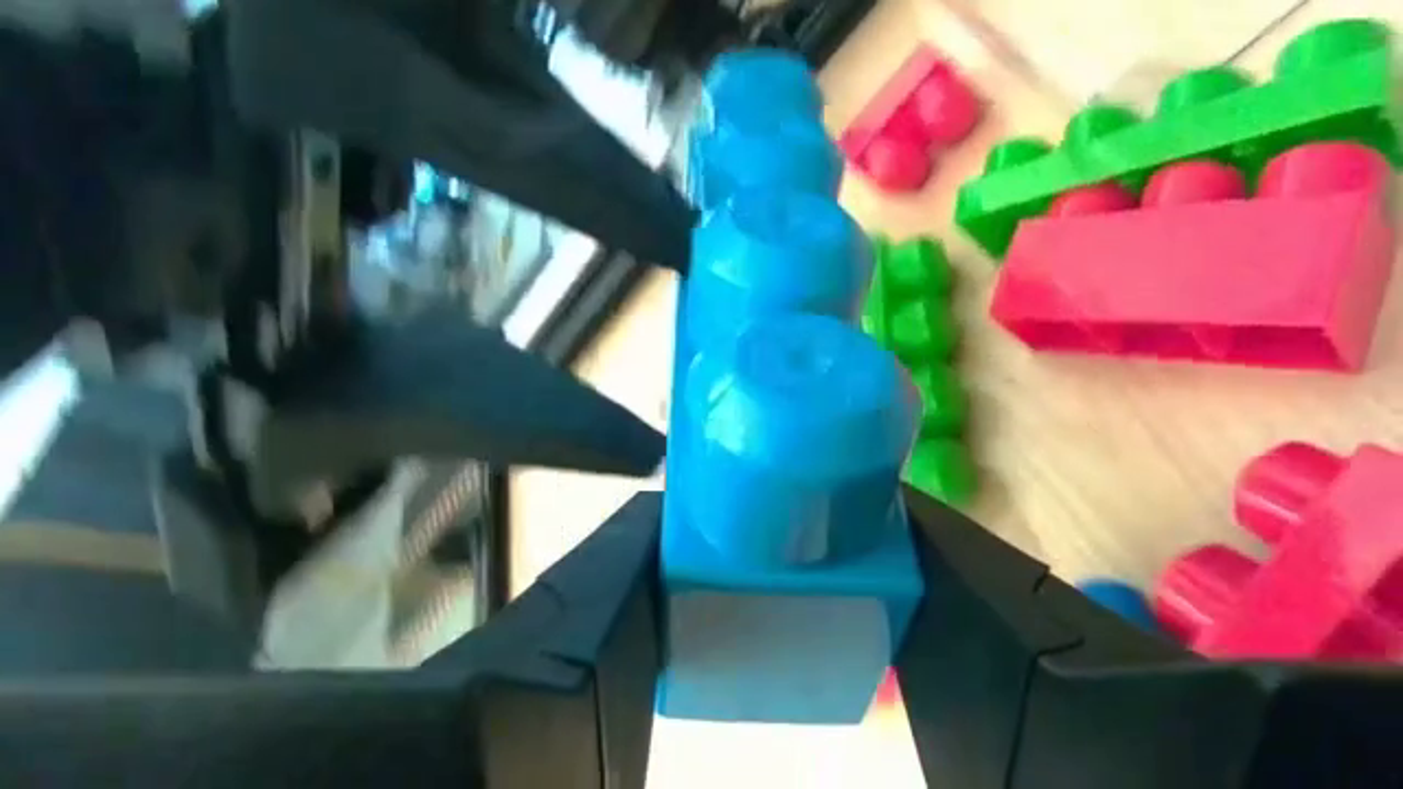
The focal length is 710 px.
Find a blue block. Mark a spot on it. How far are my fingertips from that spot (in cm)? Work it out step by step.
Where the fingertips would meet: at (773, 526), depth: about 11.0 cm
Blue block: at (792, 570), depth: about 7.8 cm
Forward = object depth - fingertip depth = 7.8 - 11.0 = -3.2 cm
Right of the fingertips: about -0.1 cm
Down from the fingertips: about -0.1 cm
Straight-line distance = sqrt(forward^2 + right^2 + down^2) = sqrt((-3.2)^2 + (-0.1)^2 + (-0.1)^2) = 3.2 cm
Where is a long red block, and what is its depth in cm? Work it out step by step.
Position in the image: (1195, 272)
Edges: (1189, 359), (1197, 164)
Size in the image = sqrt((1197 - 1189)^2 + (359 - 164)^2) = 195 px
True size: about 5.8 cm
Depth = focal length * true size / size in the image = 710 * 5.8 / 195 = 21.1 cm
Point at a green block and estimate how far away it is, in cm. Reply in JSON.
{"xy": [1224, 119], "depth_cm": 20.8}
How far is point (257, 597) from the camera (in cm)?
15.2
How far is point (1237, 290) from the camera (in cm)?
18.7
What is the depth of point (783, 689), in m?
0.091
